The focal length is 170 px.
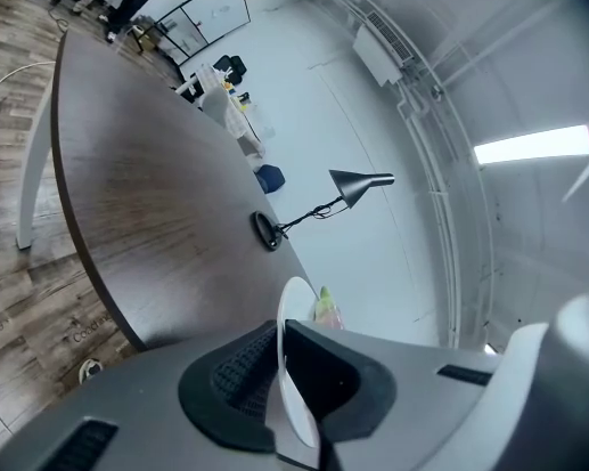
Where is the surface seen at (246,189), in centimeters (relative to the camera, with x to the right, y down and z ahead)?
(-16.8, -16.3, 58.6)

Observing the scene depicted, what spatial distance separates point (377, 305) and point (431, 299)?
1242 millimetres

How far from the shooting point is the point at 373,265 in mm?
2798

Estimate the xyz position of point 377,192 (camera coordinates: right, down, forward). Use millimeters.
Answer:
(1314, -679, 2574)

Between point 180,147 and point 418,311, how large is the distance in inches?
167.75

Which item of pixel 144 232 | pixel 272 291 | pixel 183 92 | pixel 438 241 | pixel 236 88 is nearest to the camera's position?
pixel 144 232

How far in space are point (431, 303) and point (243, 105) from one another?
4702 mm

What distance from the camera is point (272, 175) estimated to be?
2.401m

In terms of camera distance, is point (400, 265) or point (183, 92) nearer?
point (183, 92)

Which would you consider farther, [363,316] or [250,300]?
[363,316]

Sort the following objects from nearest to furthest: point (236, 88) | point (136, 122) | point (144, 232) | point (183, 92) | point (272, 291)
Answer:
point (144, 232), point (136, 122), point (272, 291), point (183, 92), point (236, 88)

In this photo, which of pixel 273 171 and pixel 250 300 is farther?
pixel 273 171

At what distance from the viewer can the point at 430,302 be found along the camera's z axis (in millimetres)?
2961

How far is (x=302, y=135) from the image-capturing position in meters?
2.432

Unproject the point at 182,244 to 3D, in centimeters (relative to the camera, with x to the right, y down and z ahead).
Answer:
(-14.5, 1.2, 19.7)

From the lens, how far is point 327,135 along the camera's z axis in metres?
2.429

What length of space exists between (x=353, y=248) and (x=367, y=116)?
212.1 centimetres

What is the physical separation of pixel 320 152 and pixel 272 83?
1.414 meters

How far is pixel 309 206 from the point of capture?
2633 millimetres

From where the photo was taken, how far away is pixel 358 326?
10.003 ft

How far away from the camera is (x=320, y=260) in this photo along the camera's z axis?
279.1 cm

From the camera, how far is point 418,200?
8.444ft

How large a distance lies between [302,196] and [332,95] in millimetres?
1733
